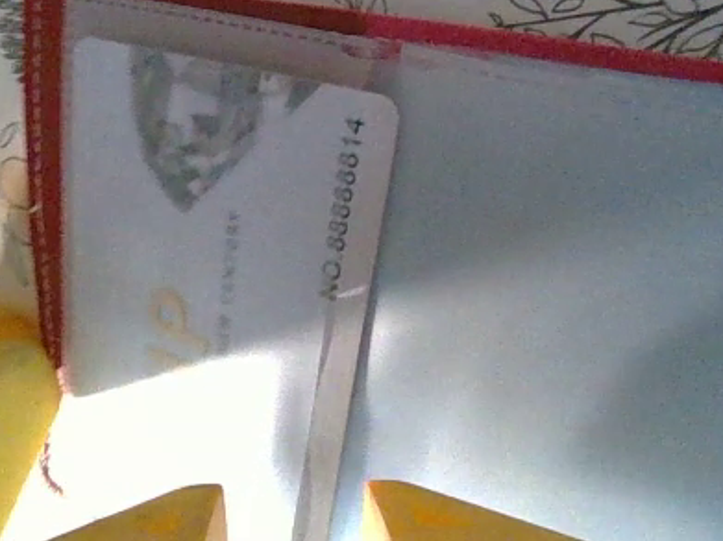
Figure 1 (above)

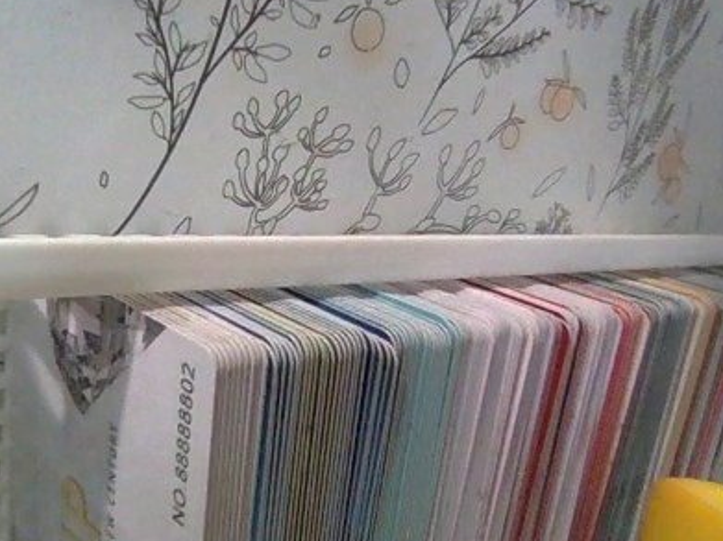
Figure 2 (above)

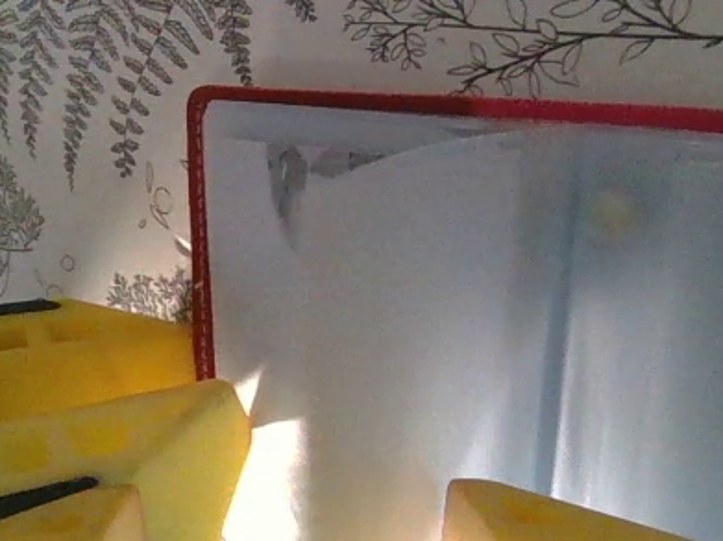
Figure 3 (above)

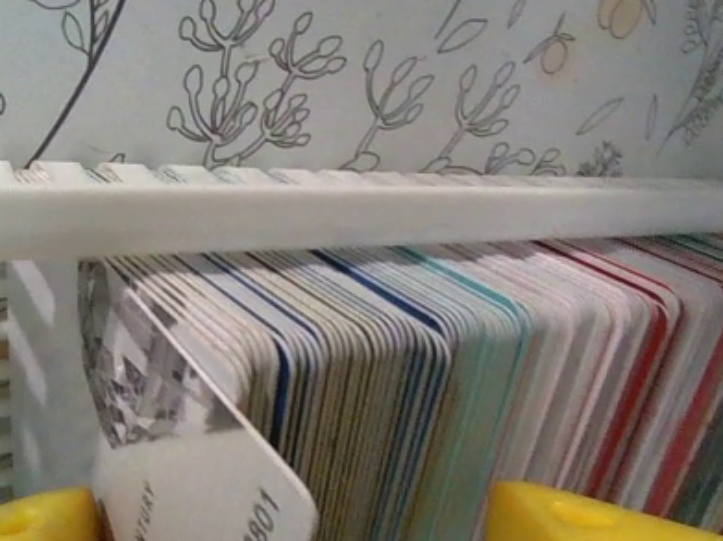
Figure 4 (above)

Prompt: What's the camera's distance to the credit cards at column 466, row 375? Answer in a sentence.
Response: The credit cards at column 466, row 375 sit about 83 mm away.

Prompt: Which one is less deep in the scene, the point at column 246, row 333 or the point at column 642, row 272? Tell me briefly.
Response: Closer: the point at column 246, row 333

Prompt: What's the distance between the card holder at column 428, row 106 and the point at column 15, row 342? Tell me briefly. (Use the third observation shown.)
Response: Roughly 99 mm in a straight line.

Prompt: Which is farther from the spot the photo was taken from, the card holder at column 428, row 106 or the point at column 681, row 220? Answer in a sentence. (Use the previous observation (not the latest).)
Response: The more distant is the card holder at column 428, row 106.

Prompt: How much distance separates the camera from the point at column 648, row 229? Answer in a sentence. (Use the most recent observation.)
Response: It's roughly 124 mm from the lens.

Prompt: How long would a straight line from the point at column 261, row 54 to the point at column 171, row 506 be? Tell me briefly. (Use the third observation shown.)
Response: 82 mm

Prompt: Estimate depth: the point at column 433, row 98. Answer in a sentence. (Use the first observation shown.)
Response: The camera is 95 mm from the point at column 433, row 98.

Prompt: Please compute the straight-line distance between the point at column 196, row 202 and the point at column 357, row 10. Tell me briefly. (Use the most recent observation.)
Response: ~58 mm

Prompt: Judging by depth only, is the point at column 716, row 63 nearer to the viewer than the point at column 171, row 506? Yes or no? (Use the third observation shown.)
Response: yes

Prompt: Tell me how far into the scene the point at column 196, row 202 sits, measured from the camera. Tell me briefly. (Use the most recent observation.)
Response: Roughly 77 mm.

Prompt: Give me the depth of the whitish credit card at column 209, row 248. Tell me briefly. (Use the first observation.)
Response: Around 110 mm.

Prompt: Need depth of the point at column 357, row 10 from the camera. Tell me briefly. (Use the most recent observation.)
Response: Roughly 120 mm from the viewpoint.

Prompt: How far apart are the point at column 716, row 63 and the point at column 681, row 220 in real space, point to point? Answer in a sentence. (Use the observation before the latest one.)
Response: That's roughly 20 mm.

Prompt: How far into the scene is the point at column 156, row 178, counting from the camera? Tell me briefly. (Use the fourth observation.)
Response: Depth: 110 mm.

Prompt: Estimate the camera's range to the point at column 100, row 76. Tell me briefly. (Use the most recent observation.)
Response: Estimated at 101 mm.

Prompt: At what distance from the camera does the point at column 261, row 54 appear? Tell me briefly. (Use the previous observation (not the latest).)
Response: Approximately 134 mm.

